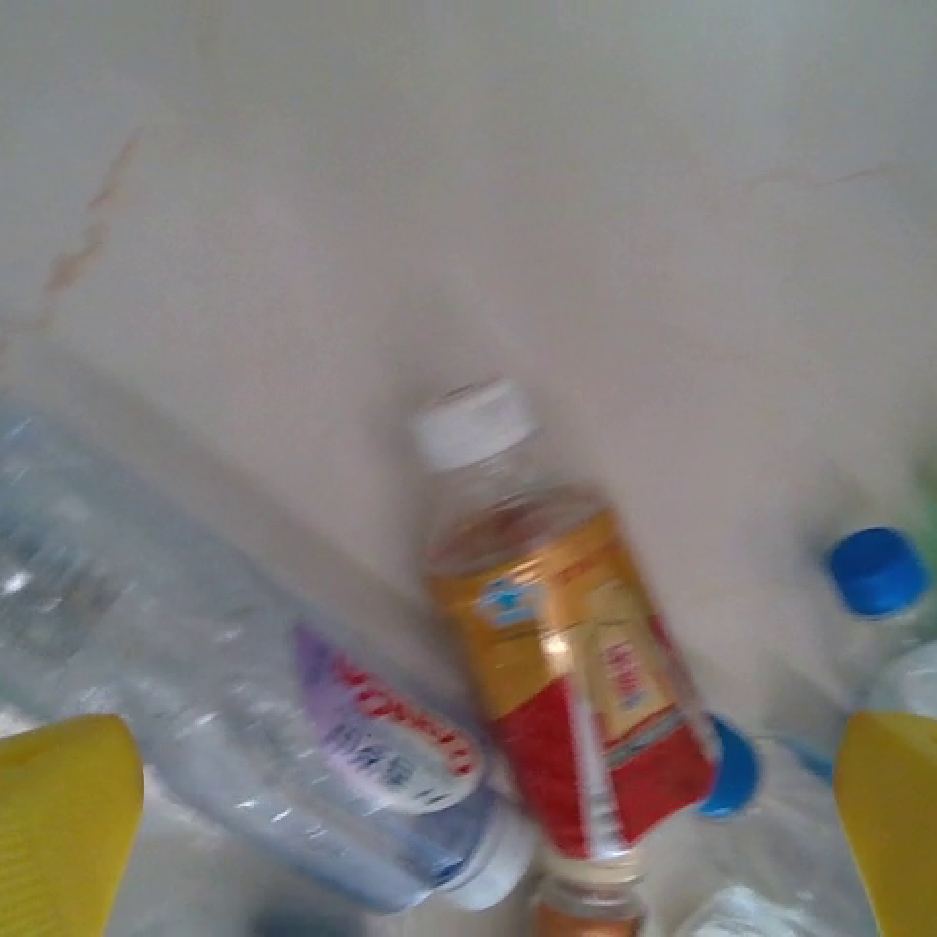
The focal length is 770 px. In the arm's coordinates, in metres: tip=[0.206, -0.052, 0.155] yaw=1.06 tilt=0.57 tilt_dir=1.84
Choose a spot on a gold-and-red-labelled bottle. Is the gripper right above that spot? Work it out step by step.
Gold-and-red-labelled bottle: at (561, 676)
Spot straight below the gripper: (284, 566)
Gap right in the image ≈ 0.058 m
Gap up in the image ≈ -0.025 m
Image right, in the arm's axes = (cos(yaw), sin(yaw)) = (cos(1.06), sin(1.06)) = (0.489, 0.872)
Image up, in the arm's axes = (-sin(yaw), cos(yaw)) = (-0.872, 0.489)
Move = gap right · image right + gap up · image up = 0.058 · (0.489, 0.872) + (-0.025) · (-0.872, 0.489) = (0.050, 0.038) m
Goal = tip + move = (0.206, -0.052) + (0.050, 0.038) = (0.256, -0.014) m
Length of the move = √(0.050² + 0.038²) = 0.063 m
Lined up (within 0.02 m)? 0.063 ≥ 0.02, so no
